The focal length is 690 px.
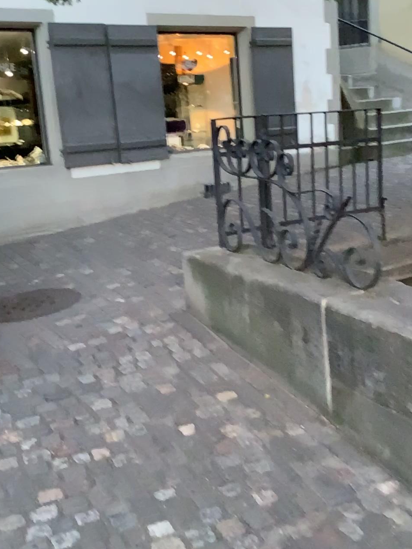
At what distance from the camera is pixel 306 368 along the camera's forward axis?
3130mm

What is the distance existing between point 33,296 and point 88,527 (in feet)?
8.62

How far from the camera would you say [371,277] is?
10.6 feet

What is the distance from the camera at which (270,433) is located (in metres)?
2.98

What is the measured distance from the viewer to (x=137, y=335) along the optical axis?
4.11 meters

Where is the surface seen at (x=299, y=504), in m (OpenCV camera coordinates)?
(0.33, 0.82, 2.49)

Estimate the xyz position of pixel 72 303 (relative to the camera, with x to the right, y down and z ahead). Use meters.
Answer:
(-0.90, 0.19, 4.73)

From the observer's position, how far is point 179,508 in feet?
8.24

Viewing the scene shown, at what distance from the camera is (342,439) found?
2908 mm

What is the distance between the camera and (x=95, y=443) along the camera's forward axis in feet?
9.76

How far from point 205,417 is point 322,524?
2.88ft

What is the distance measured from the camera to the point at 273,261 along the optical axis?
3.80 meters

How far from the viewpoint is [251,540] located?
2.31m

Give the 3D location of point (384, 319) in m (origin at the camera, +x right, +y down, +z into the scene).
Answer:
(0.68, 0.17, 2.61)
